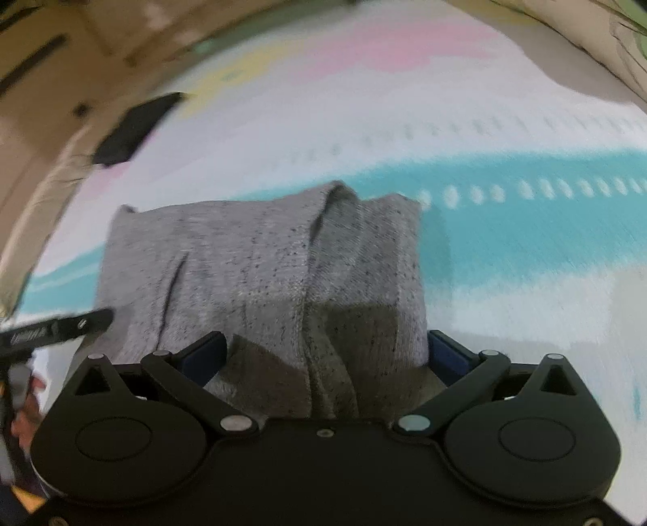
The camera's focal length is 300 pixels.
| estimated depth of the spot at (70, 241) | 53.0 centimeters |
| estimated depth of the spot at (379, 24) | 44.2 centimeters |
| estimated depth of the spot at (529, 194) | 18.7 centimeters |
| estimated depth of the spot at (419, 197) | 22.2 centimeters |
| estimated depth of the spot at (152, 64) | 100.5 centimeters |
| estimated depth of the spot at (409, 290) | 14.8 centimeters |
